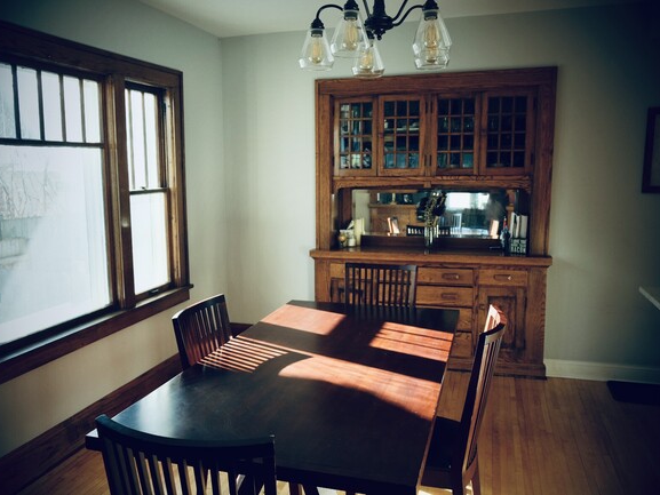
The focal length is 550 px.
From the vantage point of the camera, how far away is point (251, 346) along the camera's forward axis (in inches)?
99.2

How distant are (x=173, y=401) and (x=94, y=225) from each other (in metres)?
1.83

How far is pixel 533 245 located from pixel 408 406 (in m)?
2.75

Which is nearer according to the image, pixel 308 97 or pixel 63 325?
pixel 63 325

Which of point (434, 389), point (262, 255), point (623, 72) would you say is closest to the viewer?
point (434, 389)

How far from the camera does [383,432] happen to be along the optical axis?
5.62ft

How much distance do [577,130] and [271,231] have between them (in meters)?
2.56

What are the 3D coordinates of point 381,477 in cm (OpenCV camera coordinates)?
(14, 61, 148)

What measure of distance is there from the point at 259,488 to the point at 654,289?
3151mm

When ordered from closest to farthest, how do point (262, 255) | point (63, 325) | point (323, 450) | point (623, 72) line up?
point (323, 450)
point (63, 325)
point (623, 72)
point (262, 255)

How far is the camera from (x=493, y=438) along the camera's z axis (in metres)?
3.29

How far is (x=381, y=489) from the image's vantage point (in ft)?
4.81

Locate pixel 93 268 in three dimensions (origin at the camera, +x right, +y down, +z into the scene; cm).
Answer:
(-146, 13, 339)

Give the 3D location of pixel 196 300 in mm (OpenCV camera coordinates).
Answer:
(-1108, 435, 4561)

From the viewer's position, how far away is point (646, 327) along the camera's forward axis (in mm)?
4157

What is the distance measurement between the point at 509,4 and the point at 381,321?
8.29 feet

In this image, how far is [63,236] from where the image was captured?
315 cm

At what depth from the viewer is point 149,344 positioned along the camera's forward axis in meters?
3.90

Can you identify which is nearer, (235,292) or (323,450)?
(323,450)

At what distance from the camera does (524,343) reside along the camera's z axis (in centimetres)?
422

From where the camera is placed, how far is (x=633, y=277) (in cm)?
415

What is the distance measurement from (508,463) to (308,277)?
2327 mm
